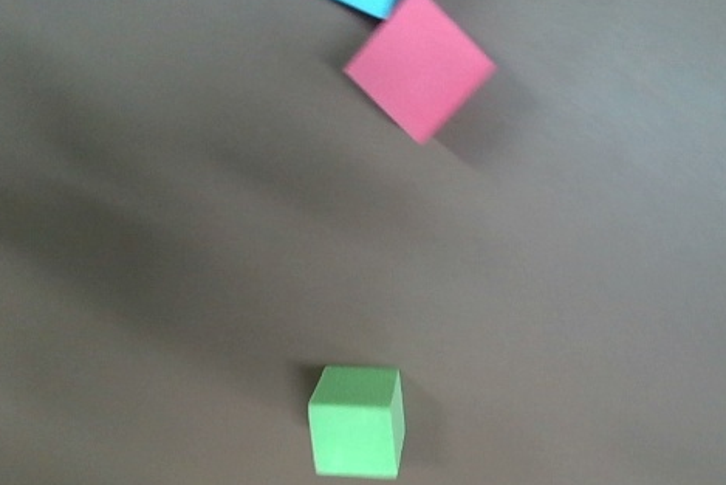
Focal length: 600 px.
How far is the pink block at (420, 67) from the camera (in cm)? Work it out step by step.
Actual size ~ 6.1 cm
Edges: (379, 27), (460, 105)
Size in pixels = sqrt((460 - 379)**2 + (105 - 27)**2) = 112 px
Depth = focal length * actual size / size in pixels = 600 * 6.1 / 112 = 32.7 cm
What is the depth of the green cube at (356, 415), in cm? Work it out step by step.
Actual size ~ 8.0 cm
Edges: (354, 475), (358, 367)
Size in pixels = sqrt((358 - 354)**2 + (475 - 367)**2) = 108 px
Depth = focal length * actual size / size in pixels = 600 * 8.0 / 108 = 44.4 cm
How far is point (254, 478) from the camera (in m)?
0.523
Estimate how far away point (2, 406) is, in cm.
52.3
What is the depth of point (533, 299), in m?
0.435
